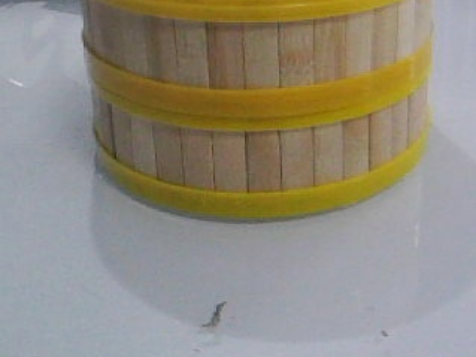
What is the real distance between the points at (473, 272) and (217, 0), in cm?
18.5
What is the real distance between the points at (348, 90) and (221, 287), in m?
0.118
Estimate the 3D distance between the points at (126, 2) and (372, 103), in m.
0.140
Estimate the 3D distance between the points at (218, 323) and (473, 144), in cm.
22.3
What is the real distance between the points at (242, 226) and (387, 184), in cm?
8.9
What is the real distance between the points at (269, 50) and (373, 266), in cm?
12.1
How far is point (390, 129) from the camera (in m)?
0.417
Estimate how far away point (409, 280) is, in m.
0.361
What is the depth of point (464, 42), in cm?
65.0
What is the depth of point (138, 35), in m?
0.377
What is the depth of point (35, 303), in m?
0.347
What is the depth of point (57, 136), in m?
0.498
